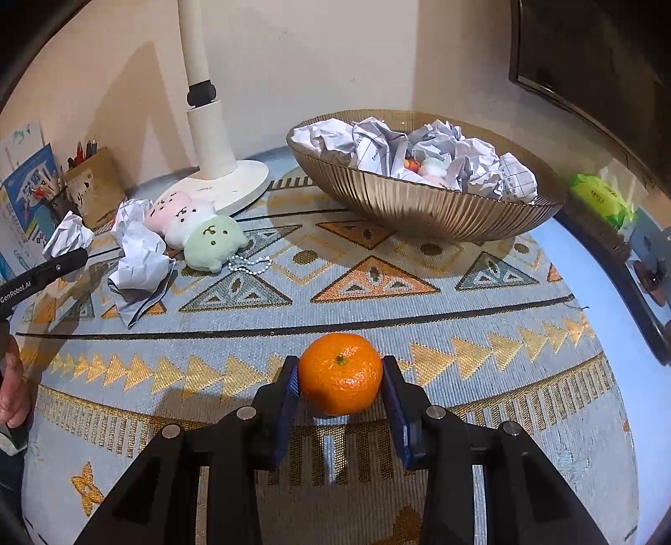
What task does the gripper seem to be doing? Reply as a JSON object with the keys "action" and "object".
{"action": "grasping", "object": "orange citrus fruit"}
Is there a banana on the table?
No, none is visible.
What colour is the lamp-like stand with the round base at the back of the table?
White or cream
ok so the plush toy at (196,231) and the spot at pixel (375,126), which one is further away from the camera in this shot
plush toy at (196,231)
